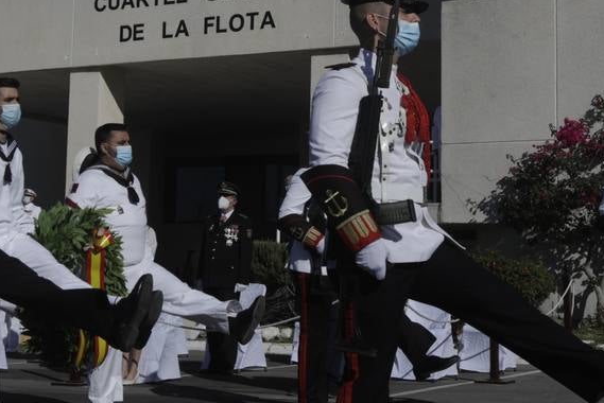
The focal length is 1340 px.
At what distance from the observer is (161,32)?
2499 centimetres

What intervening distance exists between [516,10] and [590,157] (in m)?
2.58

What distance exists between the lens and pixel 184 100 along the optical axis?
29.7 meters

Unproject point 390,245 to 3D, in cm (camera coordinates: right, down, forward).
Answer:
(35, 17, 536)

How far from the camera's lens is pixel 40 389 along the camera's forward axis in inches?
462

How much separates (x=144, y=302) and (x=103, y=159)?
437 centimetres

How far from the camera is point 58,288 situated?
642 centimetres

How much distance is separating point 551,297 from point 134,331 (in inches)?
575

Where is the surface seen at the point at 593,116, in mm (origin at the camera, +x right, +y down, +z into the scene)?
(4273, -1257, 19814)

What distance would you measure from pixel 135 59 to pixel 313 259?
17979mm

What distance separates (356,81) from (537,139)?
49.8ft

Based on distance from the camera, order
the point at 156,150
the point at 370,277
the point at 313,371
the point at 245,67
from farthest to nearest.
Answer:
the point at 156,150, the point at 245,67, the point at 313,371, the point at 370,277

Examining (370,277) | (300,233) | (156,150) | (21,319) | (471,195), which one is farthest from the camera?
(156,150)

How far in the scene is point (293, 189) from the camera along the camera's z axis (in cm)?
956

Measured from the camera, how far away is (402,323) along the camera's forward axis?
5.62m

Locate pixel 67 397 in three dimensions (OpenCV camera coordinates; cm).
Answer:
(-191, 159, 1101)

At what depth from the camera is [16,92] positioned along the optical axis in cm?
936

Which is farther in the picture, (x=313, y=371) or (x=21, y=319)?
(x=21, y=319)

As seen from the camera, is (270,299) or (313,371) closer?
(313,371)

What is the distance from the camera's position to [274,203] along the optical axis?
113ft

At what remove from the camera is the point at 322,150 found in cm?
524

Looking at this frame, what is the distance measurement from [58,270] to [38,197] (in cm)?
2589

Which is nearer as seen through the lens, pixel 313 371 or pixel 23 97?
pixel 313 371
